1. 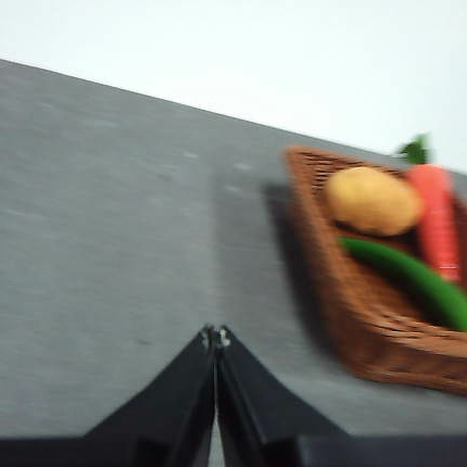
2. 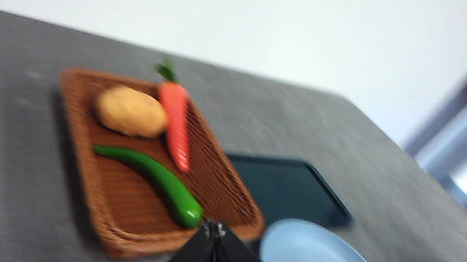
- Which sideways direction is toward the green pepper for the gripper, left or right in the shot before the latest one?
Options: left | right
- right
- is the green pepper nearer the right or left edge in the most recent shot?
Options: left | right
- left
